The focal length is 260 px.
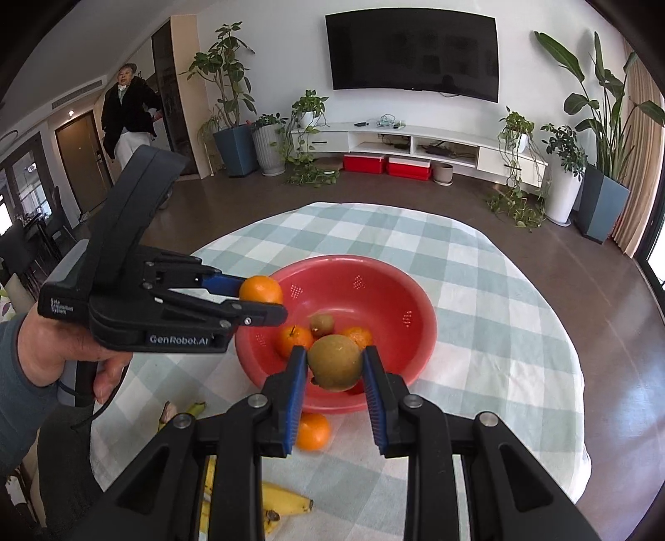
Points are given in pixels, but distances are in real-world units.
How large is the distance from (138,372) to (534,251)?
1.711 m

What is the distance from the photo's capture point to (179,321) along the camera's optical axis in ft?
0.387

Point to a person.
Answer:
[128,112]

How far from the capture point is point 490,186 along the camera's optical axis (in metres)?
1.756

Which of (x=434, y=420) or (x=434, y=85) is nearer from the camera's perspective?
(x=434, y=420)

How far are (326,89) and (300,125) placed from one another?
418 millimetres

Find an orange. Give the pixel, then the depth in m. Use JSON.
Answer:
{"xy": [312, 433], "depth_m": 0.188}

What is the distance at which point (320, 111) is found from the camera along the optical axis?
5.729 feet

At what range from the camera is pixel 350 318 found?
310 millimetres

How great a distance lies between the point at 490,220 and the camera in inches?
53.81

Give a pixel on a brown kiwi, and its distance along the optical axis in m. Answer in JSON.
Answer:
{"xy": [334, 362], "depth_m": 0.114}

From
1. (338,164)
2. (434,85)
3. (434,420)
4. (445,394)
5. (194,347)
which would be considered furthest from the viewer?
(338,164)

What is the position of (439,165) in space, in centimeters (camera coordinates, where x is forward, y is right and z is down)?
(170.7, 83.3, -96.9)

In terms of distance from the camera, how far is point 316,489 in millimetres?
171

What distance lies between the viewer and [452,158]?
61.58 inches

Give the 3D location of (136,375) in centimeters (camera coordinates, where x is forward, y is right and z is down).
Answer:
(25.8, -27.2, 12.0)

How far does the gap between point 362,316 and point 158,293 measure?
0.761 ft

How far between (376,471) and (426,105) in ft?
7.320

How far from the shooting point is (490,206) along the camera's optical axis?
4.874 ft
